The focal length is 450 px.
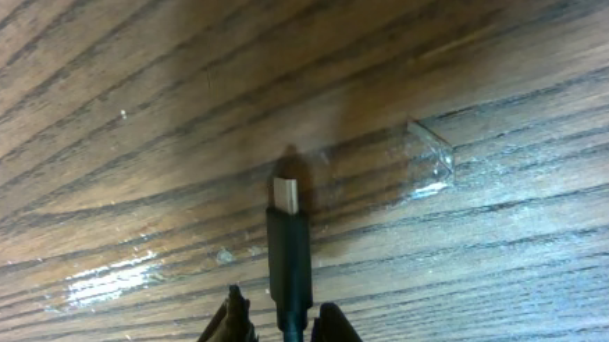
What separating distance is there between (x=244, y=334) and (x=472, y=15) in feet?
0.216

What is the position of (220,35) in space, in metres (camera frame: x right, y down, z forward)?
(-0.016, -0.026, 0.084)

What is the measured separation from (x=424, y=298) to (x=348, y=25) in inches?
2.66

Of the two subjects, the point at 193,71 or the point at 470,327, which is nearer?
the point at 193,71

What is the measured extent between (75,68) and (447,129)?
0.255 feet

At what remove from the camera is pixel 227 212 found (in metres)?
0.107

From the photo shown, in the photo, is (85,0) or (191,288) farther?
(191,288)

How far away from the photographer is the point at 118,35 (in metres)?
0.088

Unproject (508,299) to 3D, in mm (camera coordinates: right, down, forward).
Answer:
(47, 30, 106)

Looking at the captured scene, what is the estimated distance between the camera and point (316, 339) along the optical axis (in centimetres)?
8.7

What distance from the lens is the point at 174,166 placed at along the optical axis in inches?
4.04

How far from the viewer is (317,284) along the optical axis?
0.114 meters

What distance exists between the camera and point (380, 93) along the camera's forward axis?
0.279 ft

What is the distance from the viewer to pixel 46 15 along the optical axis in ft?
0.291

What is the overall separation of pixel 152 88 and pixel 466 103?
2.47 inches

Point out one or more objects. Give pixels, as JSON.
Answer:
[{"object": "small clear scrap", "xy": [433, 161]}]

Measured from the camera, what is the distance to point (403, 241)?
0.335 ft
